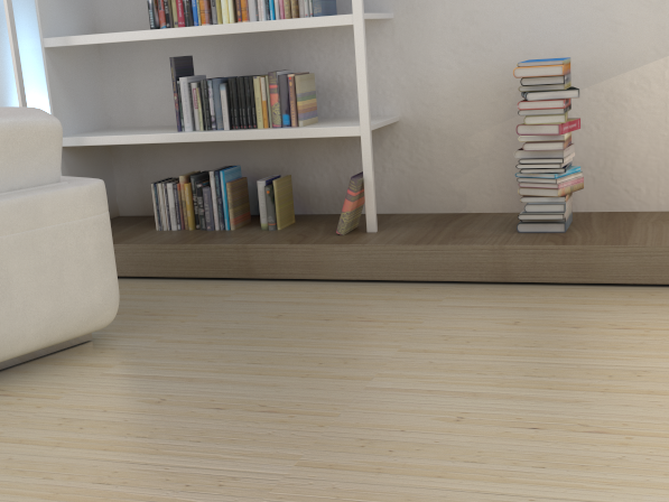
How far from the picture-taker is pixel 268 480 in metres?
2.33

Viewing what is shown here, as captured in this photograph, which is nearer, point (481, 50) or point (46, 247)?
point (46, 247)

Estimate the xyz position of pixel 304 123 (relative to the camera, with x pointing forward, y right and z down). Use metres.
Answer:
(4.46, -0.13, -0.57)

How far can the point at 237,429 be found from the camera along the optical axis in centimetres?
266

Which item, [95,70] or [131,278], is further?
[95,70]

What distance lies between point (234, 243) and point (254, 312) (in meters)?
0.60

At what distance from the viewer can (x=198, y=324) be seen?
12.2 ft

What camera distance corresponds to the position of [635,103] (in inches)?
170

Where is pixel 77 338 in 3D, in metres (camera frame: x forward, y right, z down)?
(3.57, -0.92, 0.32)

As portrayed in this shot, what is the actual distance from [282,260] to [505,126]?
1202mm

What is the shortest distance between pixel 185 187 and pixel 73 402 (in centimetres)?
190

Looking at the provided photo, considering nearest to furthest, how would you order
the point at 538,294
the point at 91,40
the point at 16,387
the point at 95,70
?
the point at 16,387
the point at 538,294
the point at 91,40
the point at 95,70

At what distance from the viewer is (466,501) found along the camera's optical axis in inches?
84.7

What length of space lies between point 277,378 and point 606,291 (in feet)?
4.66

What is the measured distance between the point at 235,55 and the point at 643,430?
309 cm

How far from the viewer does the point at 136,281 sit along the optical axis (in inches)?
177

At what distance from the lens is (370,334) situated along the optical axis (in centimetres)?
344

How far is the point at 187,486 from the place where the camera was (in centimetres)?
233

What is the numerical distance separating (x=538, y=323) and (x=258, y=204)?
6.61 ft

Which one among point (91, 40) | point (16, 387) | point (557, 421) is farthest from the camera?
point (91, 40)

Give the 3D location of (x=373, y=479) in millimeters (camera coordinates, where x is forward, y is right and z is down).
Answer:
(2298, 92, 533)

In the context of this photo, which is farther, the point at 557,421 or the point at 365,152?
the point at 365,152

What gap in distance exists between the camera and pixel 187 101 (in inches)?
181
